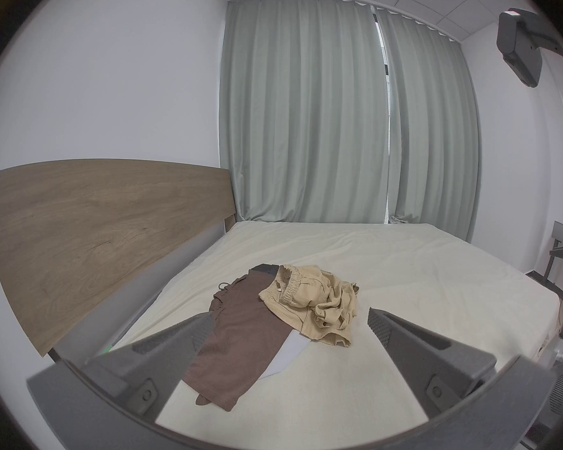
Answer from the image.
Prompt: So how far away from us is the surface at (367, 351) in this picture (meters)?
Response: 0.302 meters

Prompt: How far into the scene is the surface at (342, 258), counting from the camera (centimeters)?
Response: 77.4 centimeters

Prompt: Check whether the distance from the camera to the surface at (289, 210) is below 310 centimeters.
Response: yes

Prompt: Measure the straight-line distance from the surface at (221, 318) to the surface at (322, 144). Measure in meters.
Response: 1.387 meters

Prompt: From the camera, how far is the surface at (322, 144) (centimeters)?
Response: 128.3 centimeters

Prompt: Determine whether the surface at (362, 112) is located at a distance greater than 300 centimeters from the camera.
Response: no

